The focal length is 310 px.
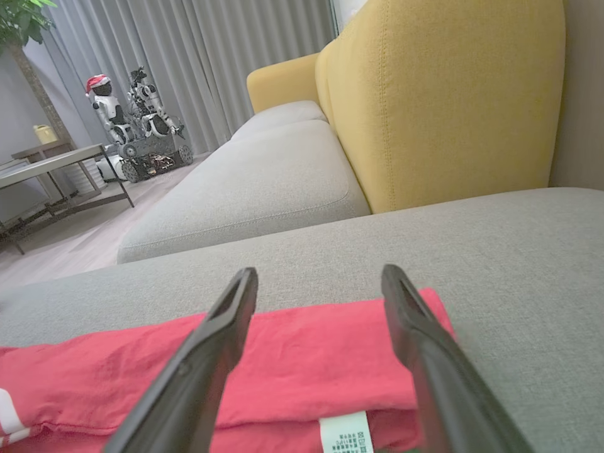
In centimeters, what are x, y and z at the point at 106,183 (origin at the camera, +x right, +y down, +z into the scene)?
(-203.6, -44.3, 332.5)

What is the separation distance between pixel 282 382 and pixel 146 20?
13.386ft

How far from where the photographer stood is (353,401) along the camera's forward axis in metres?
0.155

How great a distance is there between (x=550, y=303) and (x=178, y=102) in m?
3.966

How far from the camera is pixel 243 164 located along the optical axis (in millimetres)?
896

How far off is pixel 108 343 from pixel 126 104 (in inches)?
157.17

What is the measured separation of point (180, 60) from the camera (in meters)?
3.413

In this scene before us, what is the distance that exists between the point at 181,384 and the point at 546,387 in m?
0.201

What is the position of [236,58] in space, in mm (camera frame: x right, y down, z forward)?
(-685, -1756, 3405)

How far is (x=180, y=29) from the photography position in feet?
10.832

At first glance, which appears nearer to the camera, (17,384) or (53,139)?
(17,384)

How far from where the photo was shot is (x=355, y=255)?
327 mm

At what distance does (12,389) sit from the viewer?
0.703 ft

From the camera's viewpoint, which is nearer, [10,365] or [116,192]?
[10,365]

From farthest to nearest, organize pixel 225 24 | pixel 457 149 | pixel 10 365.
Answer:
1. pixel 225 24
2. pixel 457 149
3. pixel 10 365

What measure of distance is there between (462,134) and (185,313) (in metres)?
0.469

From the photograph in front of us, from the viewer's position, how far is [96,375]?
0.212 meters

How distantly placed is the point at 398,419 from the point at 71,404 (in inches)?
8.29

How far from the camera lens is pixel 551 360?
17.5 centimetres

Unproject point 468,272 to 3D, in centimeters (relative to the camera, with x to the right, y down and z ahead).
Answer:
(14.5, 4.0, 26.2)

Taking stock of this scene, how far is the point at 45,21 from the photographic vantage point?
2729 millimetres

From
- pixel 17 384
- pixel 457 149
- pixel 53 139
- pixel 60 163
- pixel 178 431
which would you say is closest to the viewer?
pixel 178 431
